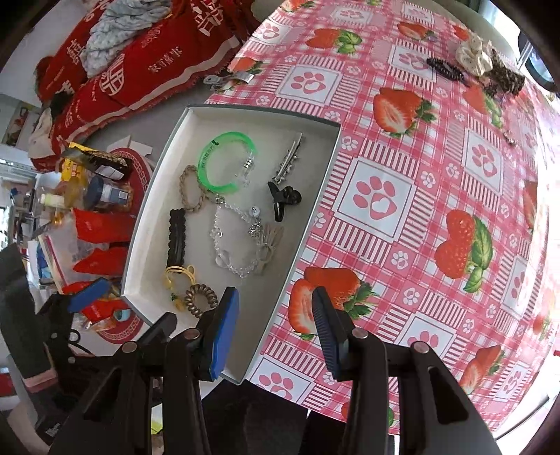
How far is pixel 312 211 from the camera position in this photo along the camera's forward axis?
183 millimetres

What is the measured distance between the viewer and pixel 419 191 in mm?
186

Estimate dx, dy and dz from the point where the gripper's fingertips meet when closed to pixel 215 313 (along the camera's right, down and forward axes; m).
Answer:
(-0.029, -0.001, -0.035)

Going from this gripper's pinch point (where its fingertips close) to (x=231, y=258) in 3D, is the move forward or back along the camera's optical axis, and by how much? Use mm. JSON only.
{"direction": "forward", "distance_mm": 103}

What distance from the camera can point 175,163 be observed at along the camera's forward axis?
0.264 metres

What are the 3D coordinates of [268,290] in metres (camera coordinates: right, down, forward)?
(-0.006, 0.053, 0.219)

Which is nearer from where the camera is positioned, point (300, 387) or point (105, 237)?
point (300, 387)

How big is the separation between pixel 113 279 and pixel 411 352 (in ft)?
2.198

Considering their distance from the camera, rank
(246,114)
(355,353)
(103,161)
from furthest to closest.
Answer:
(103,161) > (246,114) > (355,353)

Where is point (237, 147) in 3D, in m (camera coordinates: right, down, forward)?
(-0.044, -0.110, 0.240)

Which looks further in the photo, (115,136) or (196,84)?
(115,136)

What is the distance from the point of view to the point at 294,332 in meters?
0.217

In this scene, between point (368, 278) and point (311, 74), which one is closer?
point (368, 278)

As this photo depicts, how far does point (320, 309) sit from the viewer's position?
0.339ft

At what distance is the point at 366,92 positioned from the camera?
20.5 centimetres

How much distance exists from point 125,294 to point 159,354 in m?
0.249

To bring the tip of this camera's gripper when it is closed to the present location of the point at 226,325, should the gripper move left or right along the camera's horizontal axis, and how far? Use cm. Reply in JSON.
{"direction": "left", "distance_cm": 2.3}

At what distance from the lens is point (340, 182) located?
21.1 cm

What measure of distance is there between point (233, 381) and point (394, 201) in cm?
25.5

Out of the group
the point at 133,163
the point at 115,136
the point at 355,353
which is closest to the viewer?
the point at 355,353

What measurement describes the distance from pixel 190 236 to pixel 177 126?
0.496 feet

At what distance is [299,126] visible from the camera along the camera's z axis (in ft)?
0.685

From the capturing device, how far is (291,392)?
20.9 centimetres

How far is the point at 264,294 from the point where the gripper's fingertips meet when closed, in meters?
0.094

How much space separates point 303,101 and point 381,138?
0.106 m

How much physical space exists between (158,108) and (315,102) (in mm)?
1294

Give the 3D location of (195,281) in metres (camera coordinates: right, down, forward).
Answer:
(-0.094, 0.051, 0.243)
